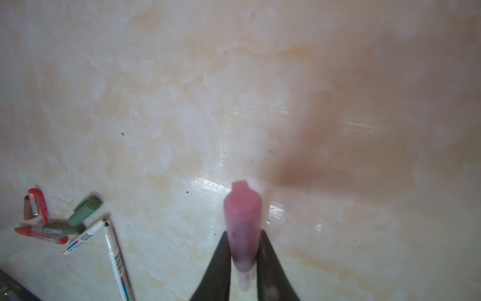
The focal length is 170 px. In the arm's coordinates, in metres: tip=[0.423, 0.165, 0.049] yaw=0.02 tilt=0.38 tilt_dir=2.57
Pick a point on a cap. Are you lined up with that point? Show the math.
Cap: pixel (89, 205)
Where the gripper would land: (241, 239)
Offset right in the image ≈ -0.180 m
Offset up in the image ≈ -0.032 m, ignoring height (the point only appears above the landing spot because of the viewpoint)
Image right, in the arm's axes = (cos(yaw), sin(yaw)) = (cos(0.02), sin(0.02)) = (1.000, 0.020)
Image up, in the arm's axes = (-sin(yaw), cos(yaw)) = (-0.020, 1.000)
Move = offset right × image right + offset up × image up = -0.180 × (1.000, 0.020) + (-0.032) × (-0.020, 1.000) = (-0.179, -0.036) m
New position = tip + move = (0.423, 0.165) + (-0.179, -0.036) = (0.244, 0.129) m
Distance to move = √((-0.179)² + (-0.036)²) = 0.183 m
Lined up (within 0.02 m)? 0.183 ≥ 0.02, so no
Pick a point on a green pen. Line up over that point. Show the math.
Green pen: pixel (54, 229)
Where the gripper would land: (241, 239)
Offset right in the image ≈ -0.272 m
Offset up in the image ≈ -0.087 m, ignoring height (the point only appears above the landing spot because of the viewpoint)
Image right, in the arm's axes = (cos(yaw), sin(yaw)) = (cos(0.02), sin(0.02)) = (1.000, 0.020)
Image up, in the arm's axes = (-sin(yaw), cos(yaw)) = (-0.020, 1.000)
Move = offset right × image right + offset up × image up = -0.272 × (1.000, 0.020) + (-0.087) × (-0.020, 1.000) = (-0.270, -0.092) m
New position = tip + move = (0.423, 0.165) + (-0.270, -0.092) = (0.153, 0.073) m
Distance to move = √((-0.270)² + (-0.092)²) = 0.285 m
Already lined up (within 0.02 m)? 0.285 ≥ 0.02, so no
